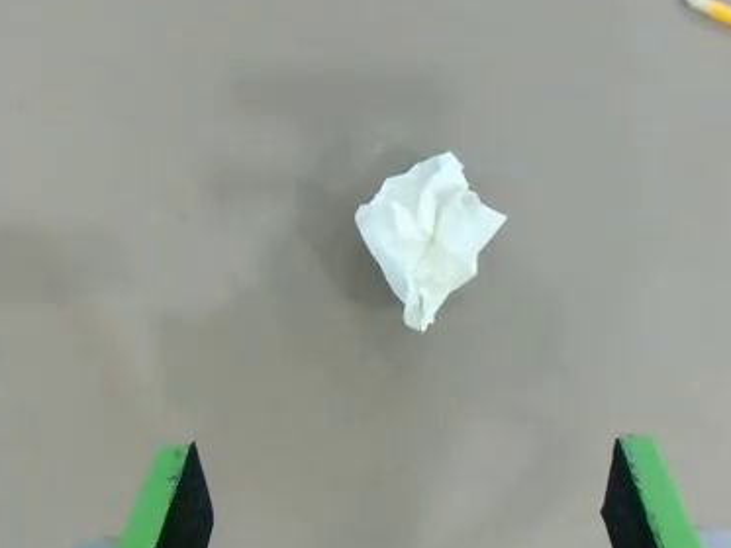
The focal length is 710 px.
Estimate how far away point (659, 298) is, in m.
0.29
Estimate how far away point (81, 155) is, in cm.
25.3
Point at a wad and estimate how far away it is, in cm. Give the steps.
Pixel: (430, 237)
Edges: (379, 189), (469, 279)
Size in the image = sqrt((469 - 379)^2 + (279 - 189)^2) = 127 px
Physical size ≈ 4.7 cm
Distance = focal length * physical size / size in the image = 710 * 4.7 / 127 = 26.3 cm
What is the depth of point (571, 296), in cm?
28.9
